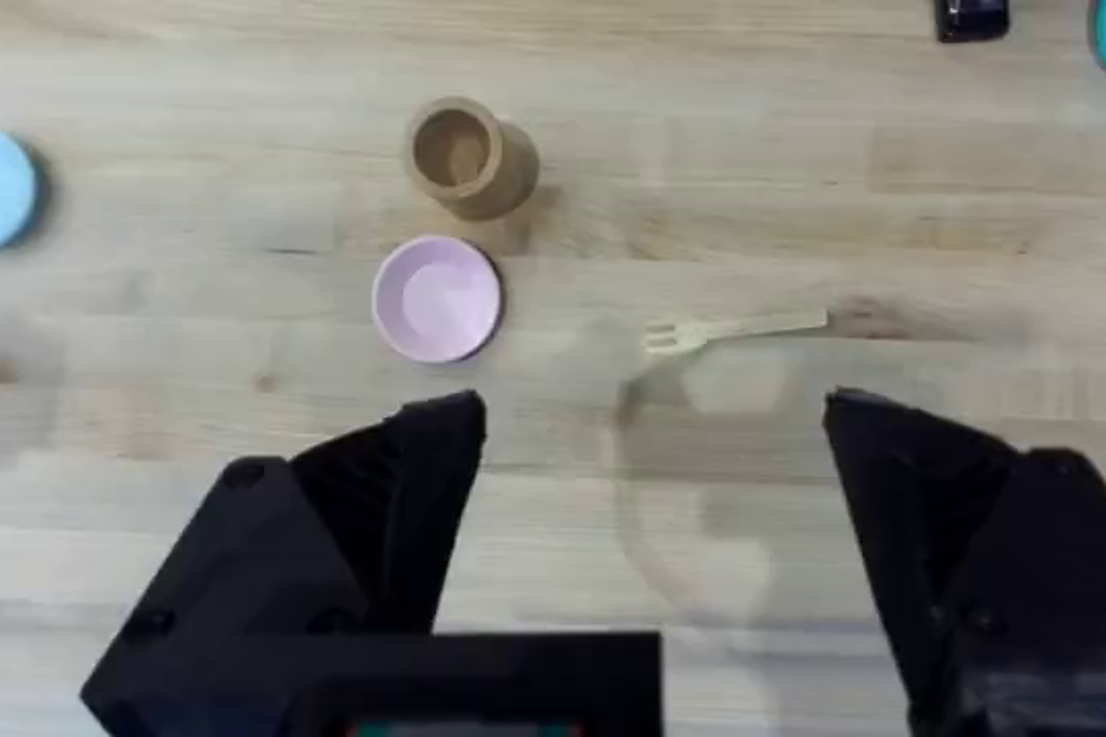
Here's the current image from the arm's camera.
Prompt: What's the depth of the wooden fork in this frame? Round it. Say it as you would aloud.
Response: Forty-six centimetres.

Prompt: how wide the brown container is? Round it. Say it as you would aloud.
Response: Eight centimetres.

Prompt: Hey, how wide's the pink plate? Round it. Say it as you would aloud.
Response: Eight centimetres.

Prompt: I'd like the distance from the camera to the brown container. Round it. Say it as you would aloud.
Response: Forty-four centimetres.

